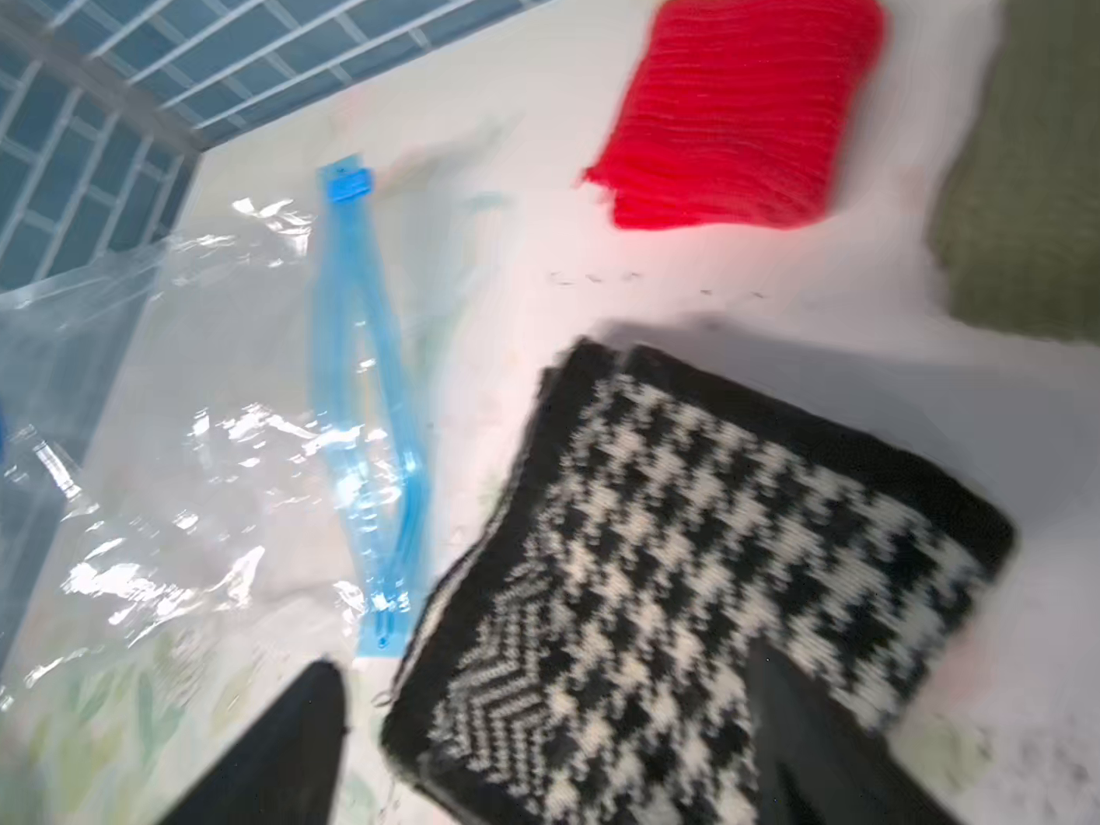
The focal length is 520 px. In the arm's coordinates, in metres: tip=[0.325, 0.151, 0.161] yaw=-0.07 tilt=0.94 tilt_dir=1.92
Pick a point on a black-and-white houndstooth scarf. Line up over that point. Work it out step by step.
Black-and-white houndstooth scarf: at (700, 522)
Going straight down, the gripper lands at: (695, 631)
Gap right in the image ≈ 0.005 m
Gap up in the image ≈ 0.036 m
Image right, in the arm's axes = (cos(yaw), sin(yaw)) = (cos(-0.07), sin(-0.07)) = (0.998, -0.070)
Image up, in the arm's axes = (-sin(yaw), cos(yaw)) = (0.070, 0.998)
Move = gap right × image right + gap up × image up = 0.005 × (0.998, -0.070) + 0.036 × (0.070, 0.998) = (0.008, 0.036) m
Target = tip + move = (0.325, 0.151) + (0.008, 0.036) = (0.333, 0.187) m
Length of the move = √(0.008² + 0.036²) = 0.037 m
Lined up before the move (within 0.02 m)? 0.037 ≥ 0.02, so no
